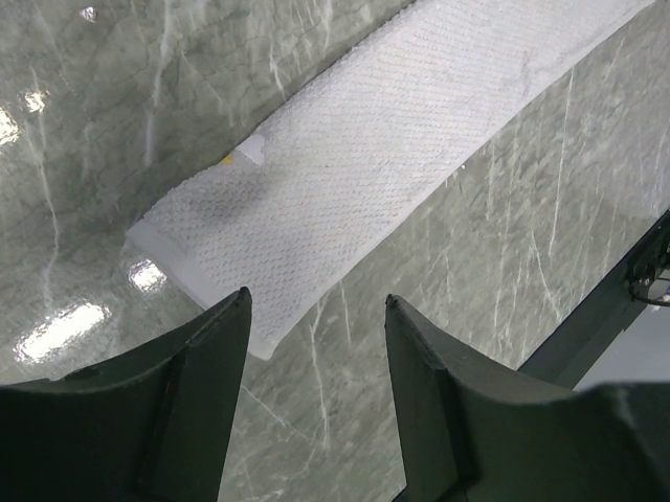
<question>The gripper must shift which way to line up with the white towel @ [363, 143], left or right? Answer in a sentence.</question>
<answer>The side of the gripper that the white towel is on is the right.</answer>
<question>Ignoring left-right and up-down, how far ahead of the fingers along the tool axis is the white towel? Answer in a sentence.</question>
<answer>The axial distance from the jaws to the white towel is 14.3 centimeters.</answer>
